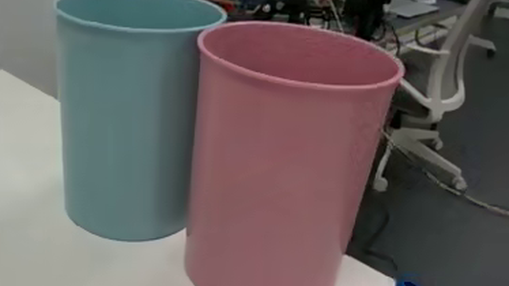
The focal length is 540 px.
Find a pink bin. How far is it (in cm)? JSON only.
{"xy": [285, 147], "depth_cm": 38.5}
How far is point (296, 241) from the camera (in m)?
0.42
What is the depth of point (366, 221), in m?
2.10
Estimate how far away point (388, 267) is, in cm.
183.9
